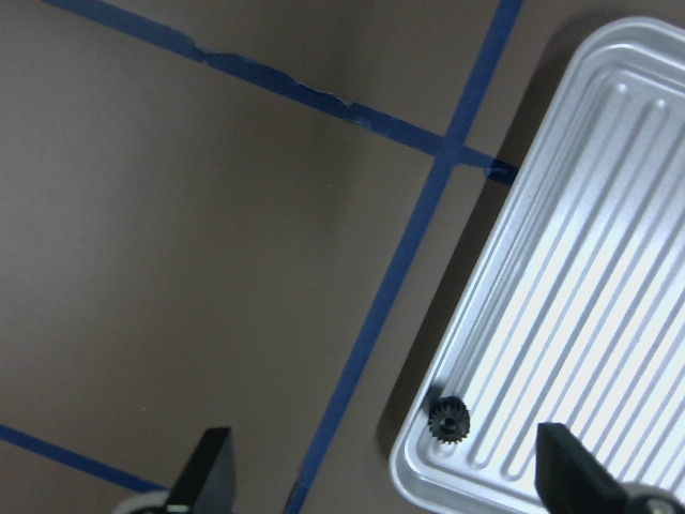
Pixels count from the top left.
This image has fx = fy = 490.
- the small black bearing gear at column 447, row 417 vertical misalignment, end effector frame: Down: 3 centimetres.
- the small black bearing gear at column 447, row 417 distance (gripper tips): 10 centimetres.
